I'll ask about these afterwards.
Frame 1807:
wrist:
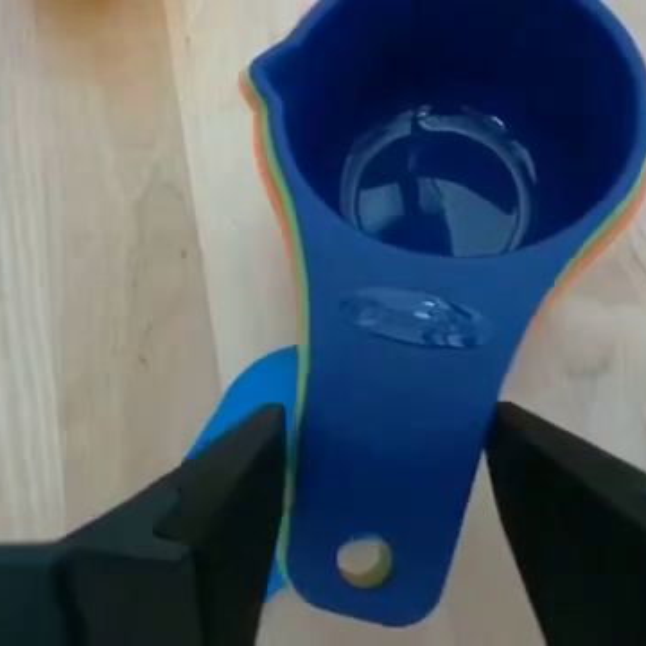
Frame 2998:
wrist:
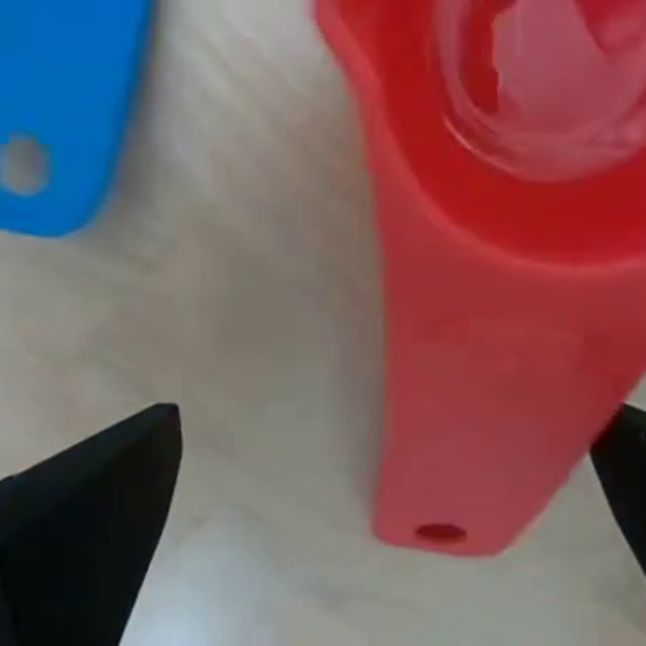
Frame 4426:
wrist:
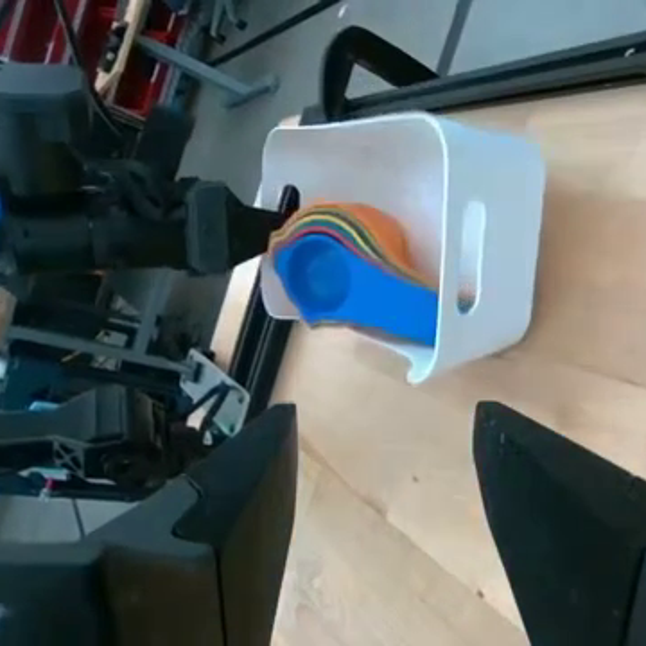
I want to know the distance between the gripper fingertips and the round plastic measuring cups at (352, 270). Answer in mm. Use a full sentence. The distance from the fingertips to the round plastic measuring cups at (352, 270) is 258 mm.
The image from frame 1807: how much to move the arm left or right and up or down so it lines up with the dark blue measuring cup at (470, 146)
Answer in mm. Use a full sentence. The alignment correction needed for the dark blue measuring cup at (470, 146) in the gripper's own frame is 24 mm right and 47 mm up.
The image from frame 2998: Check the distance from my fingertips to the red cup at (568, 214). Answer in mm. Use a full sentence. The distance separating the red cup at (568, 214) from the fingertips is 49 mm.
